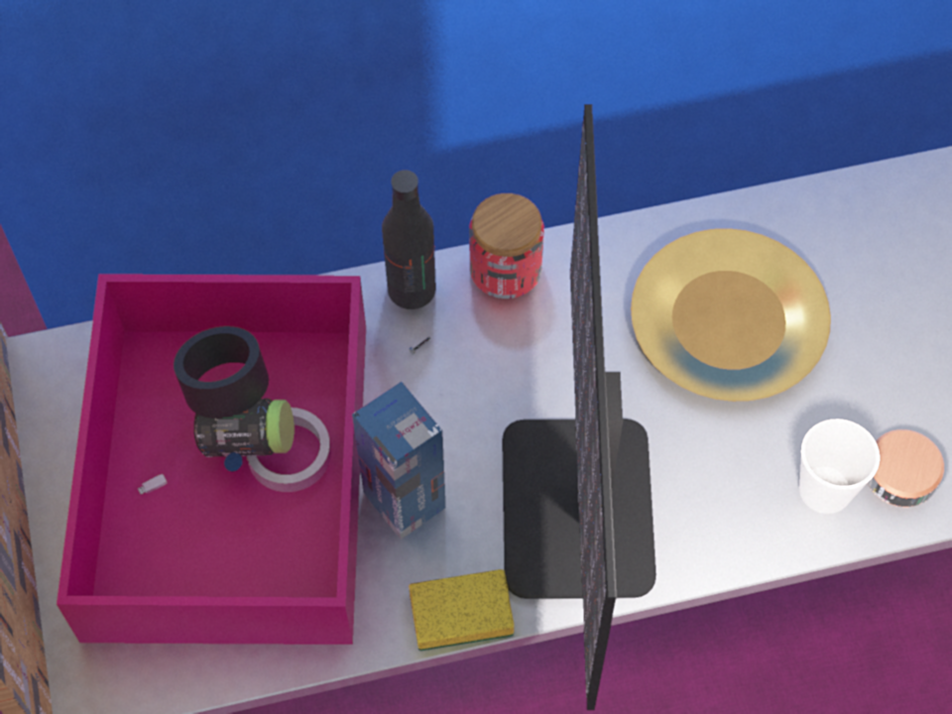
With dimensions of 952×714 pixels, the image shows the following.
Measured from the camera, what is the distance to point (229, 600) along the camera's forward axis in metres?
1.806

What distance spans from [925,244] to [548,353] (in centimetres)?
49.4

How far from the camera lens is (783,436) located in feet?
6.654

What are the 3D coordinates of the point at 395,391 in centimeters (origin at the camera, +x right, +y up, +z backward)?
(-8.5, -3.6, -183.0)

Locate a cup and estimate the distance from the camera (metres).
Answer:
(836, 464), 1.995 metres

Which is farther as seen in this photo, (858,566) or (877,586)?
(877,586)

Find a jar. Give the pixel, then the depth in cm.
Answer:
[247, 430], 193.4 cm

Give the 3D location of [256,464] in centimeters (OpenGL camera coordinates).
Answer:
(-25.0, -12.3, -198.3)

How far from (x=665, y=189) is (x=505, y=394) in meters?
0.777

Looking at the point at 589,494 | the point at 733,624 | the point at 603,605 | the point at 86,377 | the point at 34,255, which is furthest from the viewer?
the point at 733,624

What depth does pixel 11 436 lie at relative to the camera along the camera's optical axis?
198.3 centimetres

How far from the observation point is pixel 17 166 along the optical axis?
229.0 centimetres

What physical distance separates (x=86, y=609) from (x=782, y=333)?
871 millimetres

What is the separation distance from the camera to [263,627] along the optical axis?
1.861 metres

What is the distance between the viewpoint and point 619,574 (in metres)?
1.936

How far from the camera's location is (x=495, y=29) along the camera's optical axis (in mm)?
2277

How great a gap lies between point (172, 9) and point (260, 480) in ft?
1.913

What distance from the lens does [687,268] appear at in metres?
2.128

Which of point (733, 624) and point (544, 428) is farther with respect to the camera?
point (733, 624)
